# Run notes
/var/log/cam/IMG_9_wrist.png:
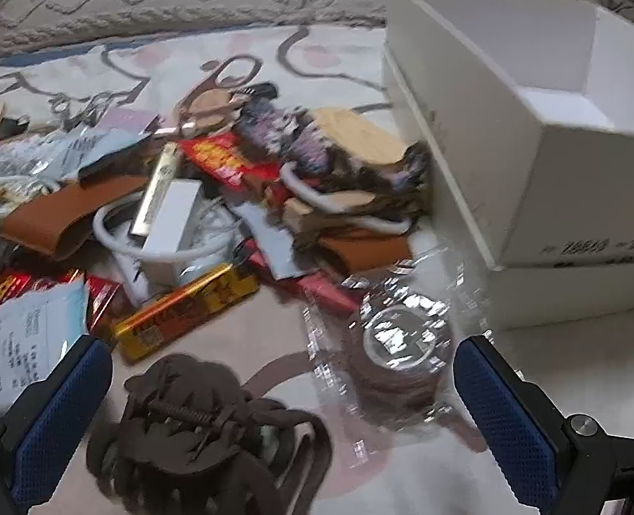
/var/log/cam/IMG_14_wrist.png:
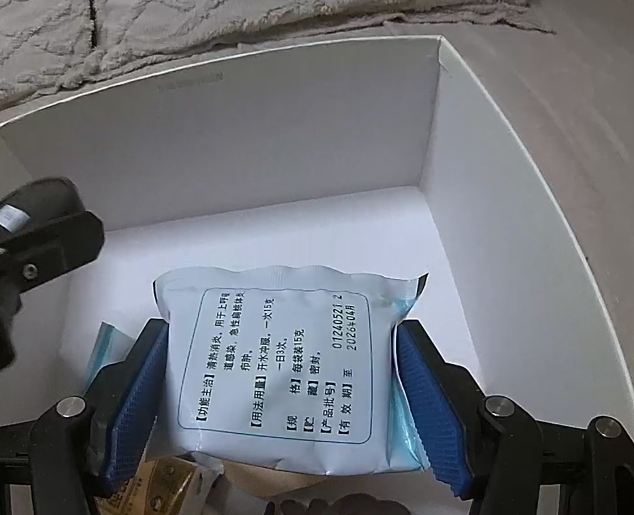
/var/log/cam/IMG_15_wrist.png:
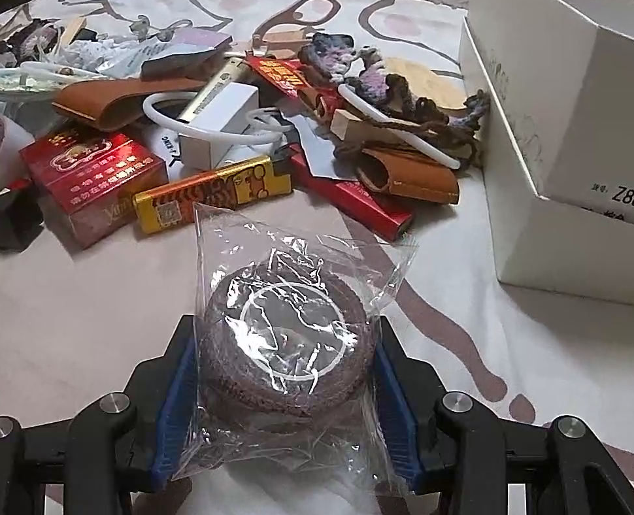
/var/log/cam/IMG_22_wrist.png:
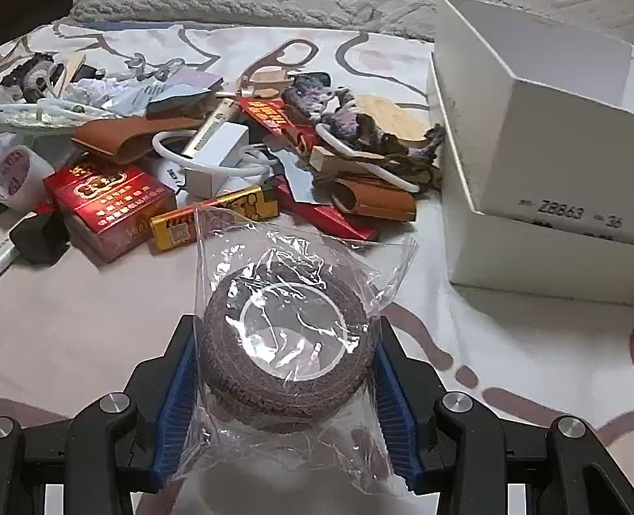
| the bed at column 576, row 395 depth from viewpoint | 15.4 centimetres |
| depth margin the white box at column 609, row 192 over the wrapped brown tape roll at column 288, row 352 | 6.2 centimetres |
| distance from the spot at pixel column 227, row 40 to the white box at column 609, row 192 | 51.1 centimetres |
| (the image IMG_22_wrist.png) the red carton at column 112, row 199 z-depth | 21.2 centimetres |
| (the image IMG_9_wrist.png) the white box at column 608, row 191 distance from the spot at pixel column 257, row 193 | 18.3 centimetres |
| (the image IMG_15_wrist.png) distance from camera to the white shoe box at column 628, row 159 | 11.2 centimetres |
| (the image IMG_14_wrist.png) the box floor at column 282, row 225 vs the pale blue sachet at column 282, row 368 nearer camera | The pale blue sachet |
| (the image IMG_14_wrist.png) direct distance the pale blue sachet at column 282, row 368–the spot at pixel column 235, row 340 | 1.5 centimetres |
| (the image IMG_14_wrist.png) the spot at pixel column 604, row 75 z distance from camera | 37.7 centimetres |
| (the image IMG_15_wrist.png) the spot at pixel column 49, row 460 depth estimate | 5.9 centimetres |
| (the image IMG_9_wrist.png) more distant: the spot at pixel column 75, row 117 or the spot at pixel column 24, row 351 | The spot at pixel column 75, row 117 |
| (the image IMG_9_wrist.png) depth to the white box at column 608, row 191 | 12.6 centimetres |
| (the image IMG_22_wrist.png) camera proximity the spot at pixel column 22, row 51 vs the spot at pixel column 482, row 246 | The spot at pixel column 482, row 246 |
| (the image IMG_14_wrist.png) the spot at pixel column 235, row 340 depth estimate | 10.5 centimetres |
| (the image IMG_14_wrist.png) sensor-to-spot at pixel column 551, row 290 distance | 12.7 centimetres |
